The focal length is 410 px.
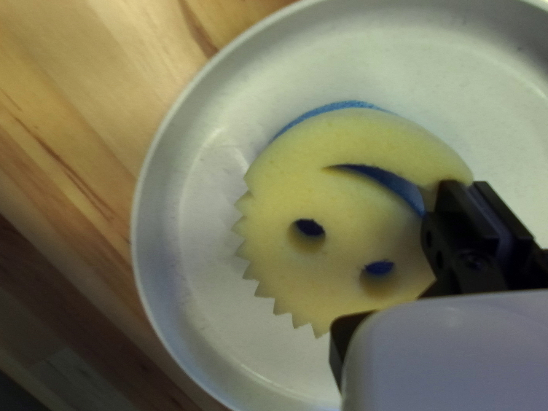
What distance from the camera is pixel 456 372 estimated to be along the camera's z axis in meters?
0.063

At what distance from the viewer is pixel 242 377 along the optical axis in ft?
0.796

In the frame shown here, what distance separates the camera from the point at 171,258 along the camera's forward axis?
213 millimetres

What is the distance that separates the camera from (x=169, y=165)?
0.188 m

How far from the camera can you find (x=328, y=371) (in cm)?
24.7

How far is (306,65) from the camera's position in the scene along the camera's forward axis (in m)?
0.176

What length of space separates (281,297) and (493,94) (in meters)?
0.131

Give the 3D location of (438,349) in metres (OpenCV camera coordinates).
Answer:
(0.028, 0.025, 0.067)

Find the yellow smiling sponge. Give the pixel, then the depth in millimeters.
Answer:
(354, 145), 142 millimeters

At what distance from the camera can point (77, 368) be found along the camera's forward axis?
257mm

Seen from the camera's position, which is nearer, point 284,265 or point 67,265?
point 284,265

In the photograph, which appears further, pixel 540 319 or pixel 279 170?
pixel 279 170

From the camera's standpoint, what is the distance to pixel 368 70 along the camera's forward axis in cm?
17.6

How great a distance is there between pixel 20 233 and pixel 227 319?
117mm

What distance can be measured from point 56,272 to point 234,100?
139 mm

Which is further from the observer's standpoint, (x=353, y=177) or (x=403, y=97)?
(x=403, y=97)

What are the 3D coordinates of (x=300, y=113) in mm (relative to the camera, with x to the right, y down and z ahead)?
(12, -42, 185)

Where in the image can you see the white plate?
(216, 297)

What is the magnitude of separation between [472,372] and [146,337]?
0.713 ft
